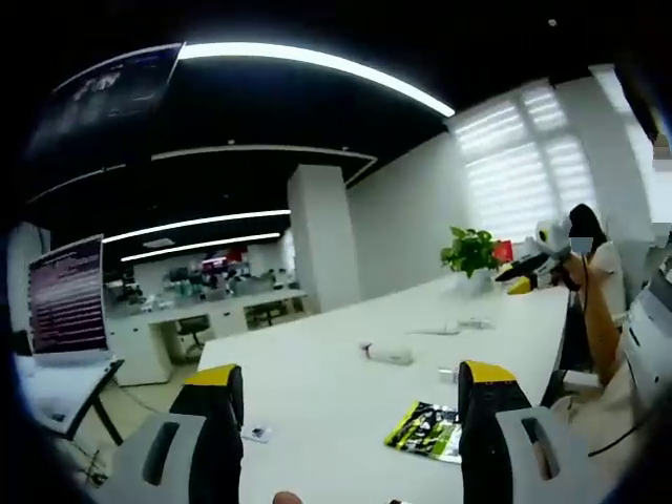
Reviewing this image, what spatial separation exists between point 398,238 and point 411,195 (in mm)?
691

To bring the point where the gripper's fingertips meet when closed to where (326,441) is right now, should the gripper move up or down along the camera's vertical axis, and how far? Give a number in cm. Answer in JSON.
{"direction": "down", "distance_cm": 23.7}

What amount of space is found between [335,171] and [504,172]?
2.320 metres

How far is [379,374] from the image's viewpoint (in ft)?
1.612

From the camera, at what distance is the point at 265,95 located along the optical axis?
161.5cm

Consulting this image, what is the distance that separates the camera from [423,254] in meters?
2.977

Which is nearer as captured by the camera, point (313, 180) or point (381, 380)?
point (381, 380)

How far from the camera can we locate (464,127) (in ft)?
6.887

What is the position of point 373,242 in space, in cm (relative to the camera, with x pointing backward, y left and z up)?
(-382.5, -47.2, 37.7)

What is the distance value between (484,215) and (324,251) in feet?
6.764

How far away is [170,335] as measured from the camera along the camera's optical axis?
7.070 feet

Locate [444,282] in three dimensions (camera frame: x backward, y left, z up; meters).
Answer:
(-1.494, -0.711, -0.138)

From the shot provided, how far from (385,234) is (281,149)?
205.4 centimetres

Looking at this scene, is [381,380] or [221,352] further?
[221,352]

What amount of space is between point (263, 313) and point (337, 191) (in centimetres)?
213.5

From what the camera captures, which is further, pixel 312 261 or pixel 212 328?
pixel 312 261

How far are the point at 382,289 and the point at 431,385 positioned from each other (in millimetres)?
3397

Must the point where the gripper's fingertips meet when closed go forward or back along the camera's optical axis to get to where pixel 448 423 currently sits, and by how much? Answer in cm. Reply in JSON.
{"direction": "forward", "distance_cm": 13.3}

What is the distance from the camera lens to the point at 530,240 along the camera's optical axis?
1.282 m

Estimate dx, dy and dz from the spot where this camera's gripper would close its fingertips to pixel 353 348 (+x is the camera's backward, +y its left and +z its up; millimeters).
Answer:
(-566, -27, -224)

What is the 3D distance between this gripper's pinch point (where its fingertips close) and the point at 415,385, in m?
0.380

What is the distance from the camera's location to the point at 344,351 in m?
0.677

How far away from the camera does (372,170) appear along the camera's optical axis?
362.0cm

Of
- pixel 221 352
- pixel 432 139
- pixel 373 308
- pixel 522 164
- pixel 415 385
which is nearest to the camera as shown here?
pixel 415 385

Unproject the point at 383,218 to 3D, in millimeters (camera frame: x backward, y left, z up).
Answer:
(-3545, -615, 731)

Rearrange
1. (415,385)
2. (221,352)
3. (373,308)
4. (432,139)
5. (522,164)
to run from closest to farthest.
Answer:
1. (415,385)
2. (221,352)
3. (373,308)
4. (522,164)
5. (432,139)

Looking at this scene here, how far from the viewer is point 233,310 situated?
2.069 metres
